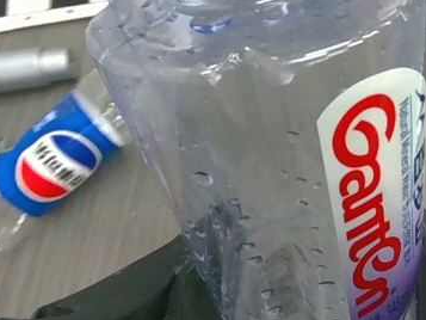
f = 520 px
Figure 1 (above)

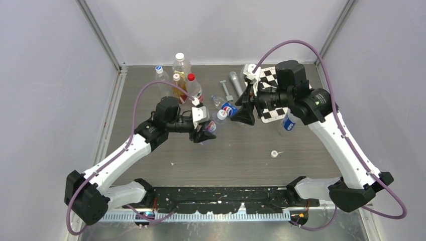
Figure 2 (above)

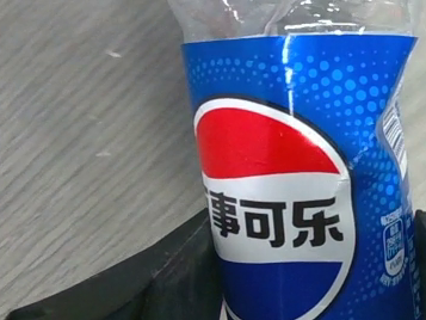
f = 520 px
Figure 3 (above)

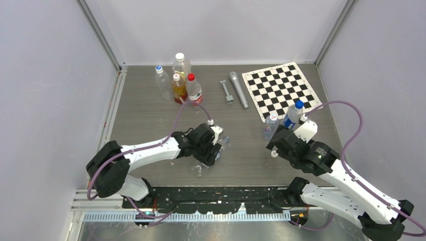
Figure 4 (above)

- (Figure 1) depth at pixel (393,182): 7.8 centimeters
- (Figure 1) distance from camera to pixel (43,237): 41.3 centimeters
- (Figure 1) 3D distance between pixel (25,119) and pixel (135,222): 13.5 centimeters
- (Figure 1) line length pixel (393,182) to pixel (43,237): 37.0 centimeters
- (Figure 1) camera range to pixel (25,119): 45.8 centimeters
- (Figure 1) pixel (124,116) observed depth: 8.2 centimeters
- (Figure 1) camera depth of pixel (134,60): 7.2 centimeters
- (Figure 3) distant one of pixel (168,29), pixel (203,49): pixel (168,29)
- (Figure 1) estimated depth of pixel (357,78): 6.5 centimeters
